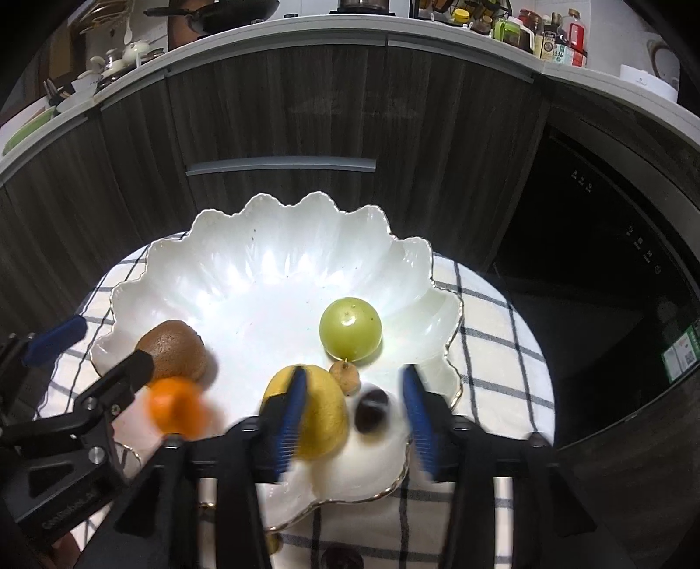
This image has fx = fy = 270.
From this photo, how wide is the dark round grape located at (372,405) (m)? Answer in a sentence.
The dark round grape located at (372,405) is approximately 0.020 m in width.

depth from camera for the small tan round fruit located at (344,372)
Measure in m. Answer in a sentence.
By my estimate, the small tan round fruit located at (344,372) is 0.177 m from the camera.

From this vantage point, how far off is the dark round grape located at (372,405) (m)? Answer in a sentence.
The distance from the camera to the dark round grape located at (372,405) is 0.157 m.

